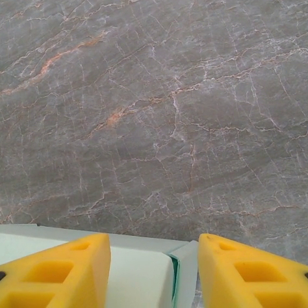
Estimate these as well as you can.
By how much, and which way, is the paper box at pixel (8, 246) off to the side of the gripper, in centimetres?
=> left: 7.8
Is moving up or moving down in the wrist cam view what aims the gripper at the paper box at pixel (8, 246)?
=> down
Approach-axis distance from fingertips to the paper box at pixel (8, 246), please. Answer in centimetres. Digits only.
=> 3.0
